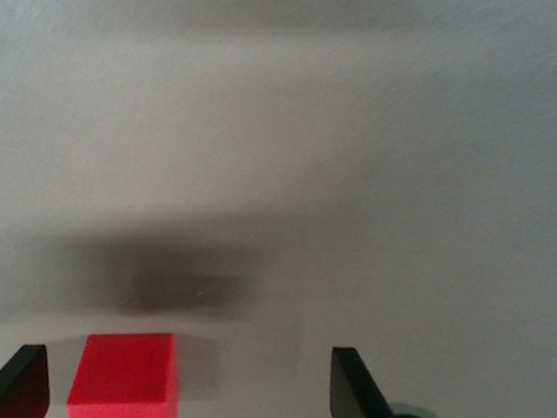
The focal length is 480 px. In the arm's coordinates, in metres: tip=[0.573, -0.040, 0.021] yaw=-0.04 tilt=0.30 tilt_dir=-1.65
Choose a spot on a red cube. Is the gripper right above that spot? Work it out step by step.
Red cube: pixel (122, 407)
Spot straight below the gripper: (194, 332)
Gap right in the image: about -0.022 m
Gap up in the image: about -0.003 m
Image right, in the arm's axes = (cos(yaw), sin(yaw)) = (cos(-0.04), sin(-0.04)) = (0.999, -0.040)
Image up, in the arm's axes = (-sin(yaw), cos(yaw)) = (0.040, 0.999)
Move = gap right * image right + gap up * image up = -0.022 * (0.999, -0.040) + (-0.003) * (0.040, 0.999) = (-0.022, -0.002) m
Target = tip + move = (0.573, -0.040) + (-0.022, -0.002) = (0.551, -0.042) m
Distance to move = sqrt((-0.022)^2 + (-0.002)^2) = 0.022 m
Lined up (within 0.02 m)? 0.022 >= 0.02, so no
